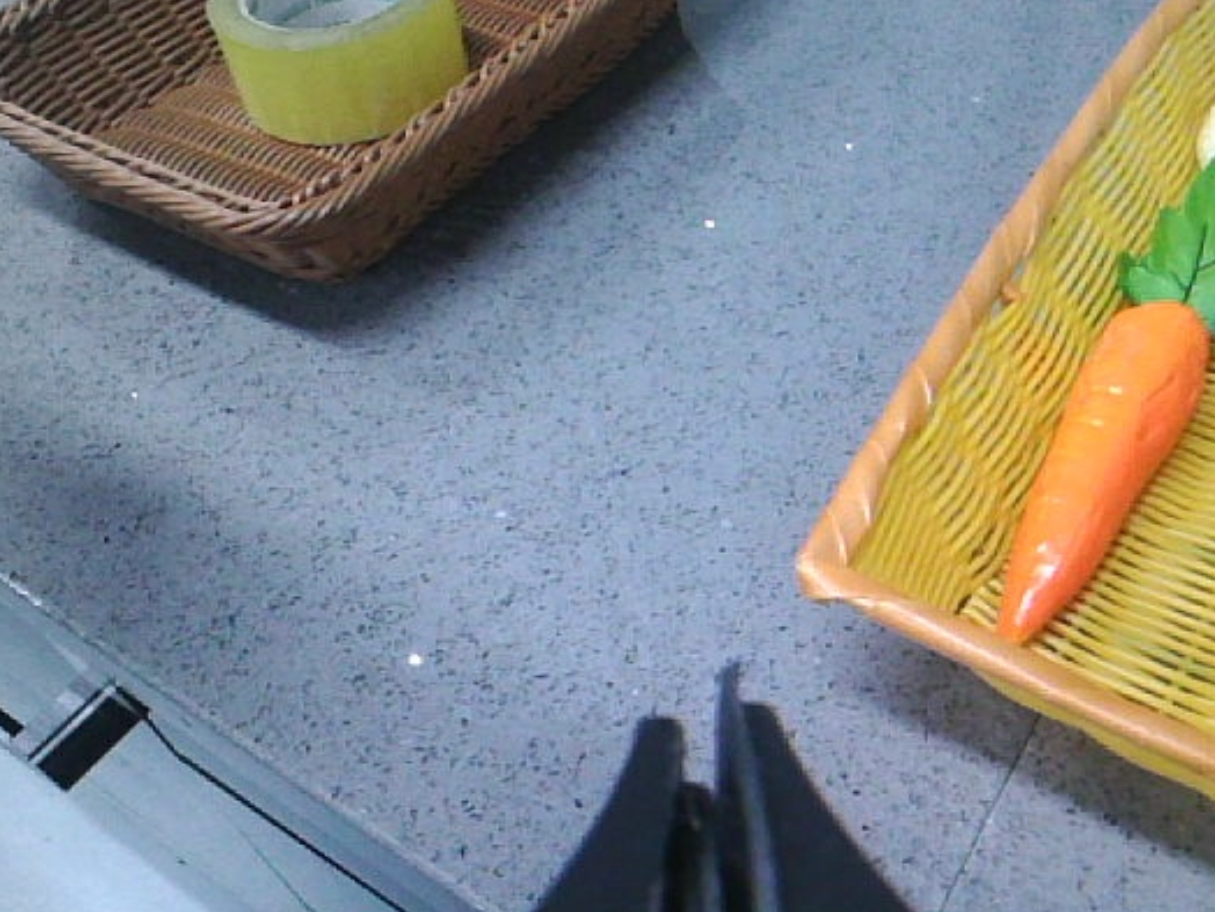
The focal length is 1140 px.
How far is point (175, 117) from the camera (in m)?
0.571
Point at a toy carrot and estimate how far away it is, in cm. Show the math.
Pixel: (1141, 381)
Opposite edges: (1079, 378), (1184, 427)
Span in the image = √((1184 − 1079)² + (427 − 378)²) = 116 px
Real span ≈ 3.7 cm
Depth = focal length × real span ÷ span in the image = 1140 × 3.7 ÷ 116 = 36.4 cm
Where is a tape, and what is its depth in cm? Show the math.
Pixel: (337, 45)
Opposite edges: (223, 51), (464, 51)
Span in the image = 464 − 223 = 241 px
Real span ≈ 10.7 cm
Depth = focal length × real span ÷ span in the image = 1140 × 10.7 ÷ 241 = 50.6 cm
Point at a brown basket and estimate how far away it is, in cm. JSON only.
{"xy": [100, 75], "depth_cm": 56.2}
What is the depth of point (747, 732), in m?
0.103
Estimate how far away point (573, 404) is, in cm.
43.9
